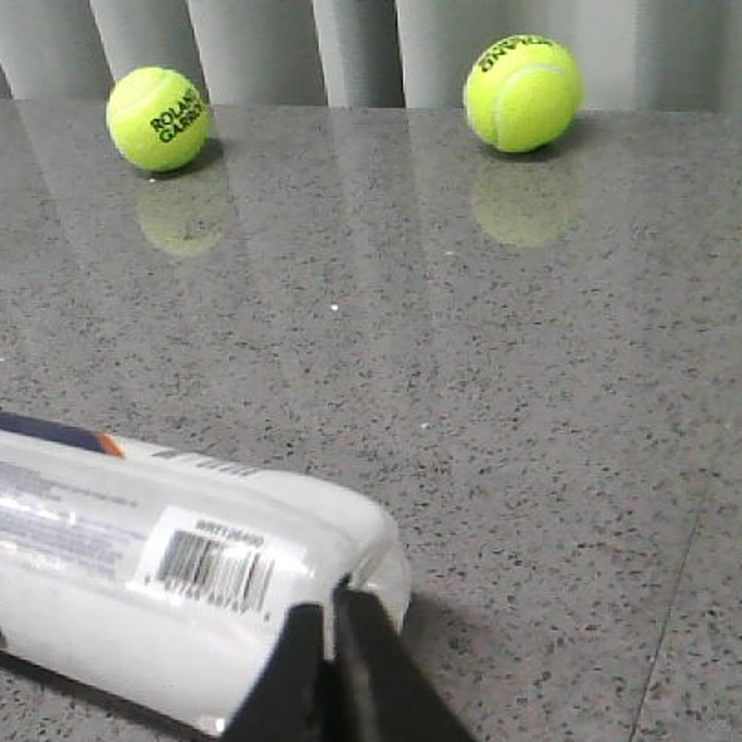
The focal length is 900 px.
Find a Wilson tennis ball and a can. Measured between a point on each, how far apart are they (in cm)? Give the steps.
Wilson tennis ball: at (521, 92), depth ~ 51.3 cm
Can: at (134, 567), depth ~ 24.2 cm
Offset across the image ~ 27.8 cm
Depth offset = 51.3 - 24.2 = 27.1 cm
Straight-line distance = sqrt(offset across the image**2 + depth offset**2) = sqrt(27.8**2 + 27.1**2) = 38.8 cm
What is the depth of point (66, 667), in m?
0.262
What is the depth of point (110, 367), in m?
0.442
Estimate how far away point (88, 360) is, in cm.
45.2
